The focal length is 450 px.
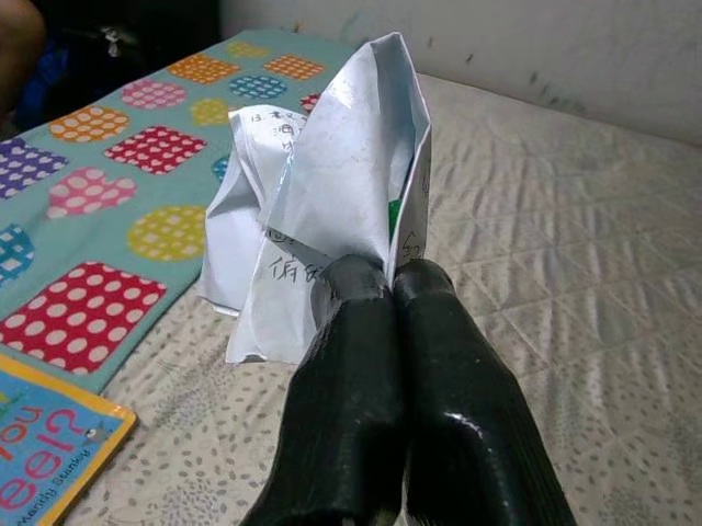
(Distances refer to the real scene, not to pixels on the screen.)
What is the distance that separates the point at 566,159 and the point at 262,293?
1019 mm

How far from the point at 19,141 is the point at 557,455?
93.1 centimetres

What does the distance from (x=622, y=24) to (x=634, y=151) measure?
315 millimetres

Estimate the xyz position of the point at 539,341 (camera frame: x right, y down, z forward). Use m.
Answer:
(0.241, 0.104, 0.572)

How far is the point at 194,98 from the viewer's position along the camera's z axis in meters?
0.953

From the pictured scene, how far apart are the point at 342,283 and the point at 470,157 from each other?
0.904m

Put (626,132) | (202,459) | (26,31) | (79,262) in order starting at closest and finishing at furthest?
(202,459), (79,262), (26,31), (626,132)

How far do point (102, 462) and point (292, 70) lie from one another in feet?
3.259

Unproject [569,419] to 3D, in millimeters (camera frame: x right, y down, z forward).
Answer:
(242, 176, 493)

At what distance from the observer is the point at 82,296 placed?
53.5 centimetres

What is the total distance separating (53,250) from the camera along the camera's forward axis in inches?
23.06

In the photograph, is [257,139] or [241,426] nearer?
[257,139]

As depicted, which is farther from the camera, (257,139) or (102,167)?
(102,167)

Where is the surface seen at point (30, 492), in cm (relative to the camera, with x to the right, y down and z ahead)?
(-26.6, 19.1, 36.8)

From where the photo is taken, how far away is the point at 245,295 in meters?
0.133

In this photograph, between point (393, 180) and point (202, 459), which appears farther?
point (202, 459)

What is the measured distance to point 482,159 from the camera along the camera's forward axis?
0.926 meters

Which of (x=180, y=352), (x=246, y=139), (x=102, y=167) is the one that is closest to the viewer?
(x=246, y=139)

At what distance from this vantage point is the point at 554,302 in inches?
24.86

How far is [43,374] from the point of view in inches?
17.61

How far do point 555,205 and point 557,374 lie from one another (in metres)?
0.404

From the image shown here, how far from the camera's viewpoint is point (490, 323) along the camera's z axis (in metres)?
0.584

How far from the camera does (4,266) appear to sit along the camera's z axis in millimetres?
553
